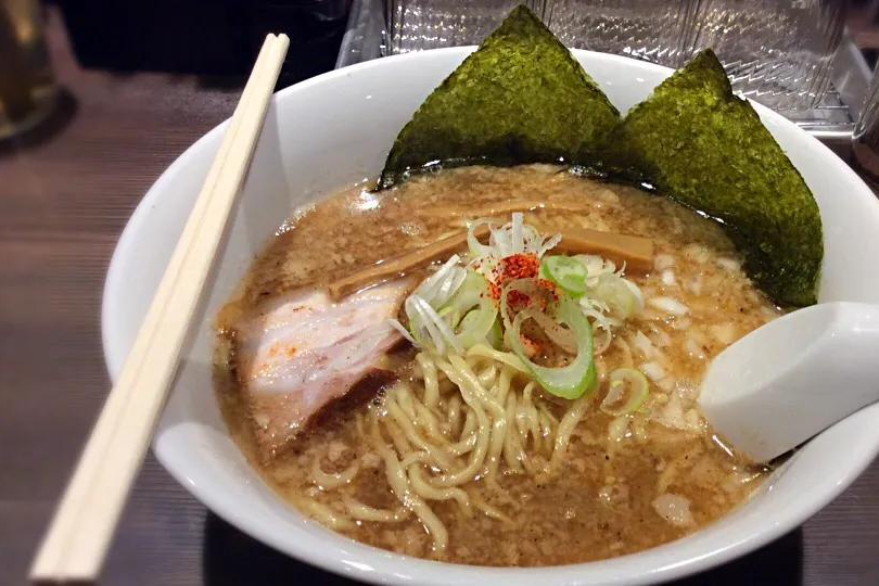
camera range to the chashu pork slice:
212 mm
